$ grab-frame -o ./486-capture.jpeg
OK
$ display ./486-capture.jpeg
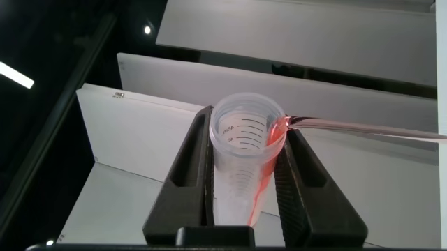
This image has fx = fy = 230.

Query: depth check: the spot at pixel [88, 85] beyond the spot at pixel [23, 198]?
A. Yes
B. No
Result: B
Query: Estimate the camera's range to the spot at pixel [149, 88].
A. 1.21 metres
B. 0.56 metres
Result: A
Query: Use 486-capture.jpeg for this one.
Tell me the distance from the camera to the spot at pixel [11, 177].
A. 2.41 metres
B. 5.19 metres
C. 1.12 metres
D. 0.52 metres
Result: A
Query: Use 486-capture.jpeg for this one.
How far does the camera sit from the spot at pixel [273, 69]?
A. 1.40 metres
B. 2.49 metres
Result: A
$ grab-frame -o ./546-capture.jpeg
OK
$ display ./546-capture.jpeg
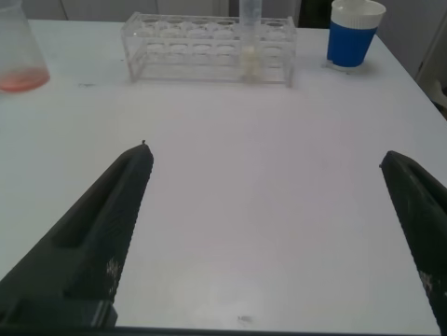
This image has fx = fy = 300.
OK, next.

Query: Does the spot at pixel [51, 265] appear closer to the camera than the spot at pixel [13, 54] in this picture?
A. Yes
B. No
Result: A
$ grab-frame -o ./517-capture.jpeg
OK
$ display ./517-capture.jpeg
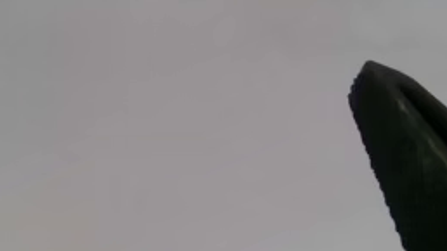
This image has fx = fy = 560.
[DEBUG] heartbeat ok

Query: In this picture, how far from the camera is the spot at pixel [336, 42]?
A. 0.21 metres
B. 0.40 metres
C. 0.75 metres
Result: B
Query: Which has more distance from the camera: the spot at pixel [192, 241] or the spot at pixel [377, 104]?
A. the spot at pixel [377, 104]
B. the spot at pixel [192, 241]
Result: B
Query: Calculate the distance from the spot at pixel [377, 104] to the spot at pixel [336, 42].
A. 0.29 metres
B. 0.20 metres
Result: A
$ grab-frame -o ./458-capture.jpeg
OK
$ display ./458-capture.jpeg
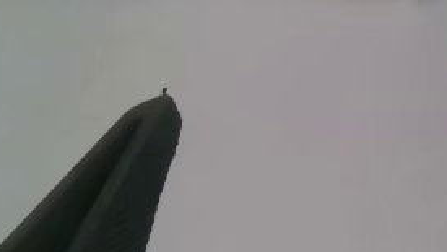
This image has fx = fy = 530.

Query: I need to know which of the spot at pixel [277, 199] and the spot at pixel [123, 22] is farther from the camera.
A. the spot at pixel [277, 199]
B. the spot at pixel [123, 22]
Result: B
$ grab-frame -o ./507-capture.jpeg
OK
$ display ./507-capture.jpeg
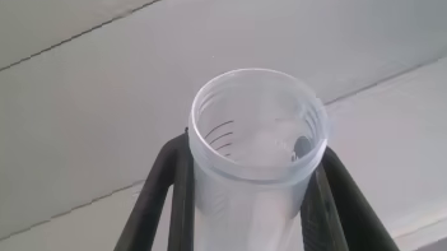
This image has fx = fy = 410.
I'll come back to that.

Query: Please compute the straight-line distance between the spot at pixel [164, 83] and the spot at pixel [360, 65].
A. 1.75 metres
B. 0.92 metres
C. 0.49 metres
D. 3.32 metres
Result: C
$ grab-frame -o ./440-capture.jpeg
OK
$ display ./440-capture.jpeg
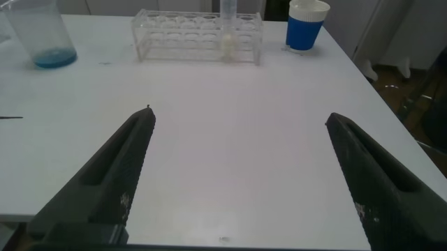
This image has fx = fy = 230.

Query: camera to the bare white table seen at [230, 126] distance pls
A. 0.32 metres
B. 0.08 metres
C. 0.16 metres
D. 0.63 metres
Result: A
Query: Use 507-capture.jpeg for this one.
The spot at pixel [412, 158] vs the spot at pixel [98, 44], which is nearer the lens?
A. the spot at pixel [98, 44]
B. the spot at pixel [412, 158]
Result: B
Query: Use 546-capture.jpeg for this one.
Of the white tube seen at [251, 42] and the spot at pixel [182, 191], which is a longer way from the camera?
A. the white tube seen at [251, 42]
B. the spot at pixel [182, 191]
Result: A
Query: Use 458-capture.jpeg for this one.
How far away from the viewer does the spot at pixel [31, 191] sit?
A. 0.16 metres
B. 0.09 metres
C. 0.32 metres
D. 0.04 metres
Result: C
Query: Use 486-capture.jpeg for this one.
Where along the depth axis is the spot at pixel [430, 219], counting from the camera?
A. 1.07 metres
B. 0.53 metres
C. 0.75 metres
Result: C
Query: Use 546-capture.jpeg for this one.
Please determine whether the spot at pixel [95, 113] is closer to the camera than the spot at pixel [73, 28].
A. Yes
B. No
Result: A
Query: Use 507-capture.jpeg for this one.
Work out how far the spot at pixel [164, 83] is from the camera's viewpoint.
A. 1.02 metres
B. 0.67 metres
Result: A
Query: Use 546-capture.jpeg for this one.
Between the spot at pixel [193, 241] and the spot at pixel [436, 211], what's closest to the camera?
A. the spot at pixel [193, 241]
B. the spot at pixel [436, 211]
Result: B
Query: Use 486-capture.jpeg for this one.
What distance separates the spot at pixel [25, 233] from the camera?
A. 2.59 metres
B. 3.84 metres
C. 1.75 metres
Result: A
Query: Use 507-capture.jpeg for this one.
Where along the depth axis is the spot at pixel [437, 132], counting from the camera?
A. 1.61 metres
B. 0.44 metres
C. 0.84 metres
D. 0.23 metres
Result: C
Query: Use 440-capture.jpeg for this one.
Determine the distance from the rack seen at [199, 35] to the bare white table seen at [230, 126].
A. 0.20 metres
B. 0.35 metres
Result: A
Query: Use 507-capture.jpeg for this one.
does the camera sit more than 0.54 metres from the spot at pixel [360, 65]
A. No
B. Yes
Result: B
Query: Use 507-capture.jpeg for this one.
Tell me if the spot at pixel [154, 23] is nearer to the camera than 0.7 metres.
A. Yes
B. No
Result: B
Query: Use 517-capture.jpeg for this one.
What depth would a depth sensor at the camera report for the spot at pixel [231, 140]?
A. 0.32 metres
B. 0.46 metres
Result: A
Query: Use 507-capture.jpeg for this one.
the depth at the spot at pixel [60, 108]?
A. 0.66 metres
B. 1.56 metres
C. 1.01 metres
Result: C
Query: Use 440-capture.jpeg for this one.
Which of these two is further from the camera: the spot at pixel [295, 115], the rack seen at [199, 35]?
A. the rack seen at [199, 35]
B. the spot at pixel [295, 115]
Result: A
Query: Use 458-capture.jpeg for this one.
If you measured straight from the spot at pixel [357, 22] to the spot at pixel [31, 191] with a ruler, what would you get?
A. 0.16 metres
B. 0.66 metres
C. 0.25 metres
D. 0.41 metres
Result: C
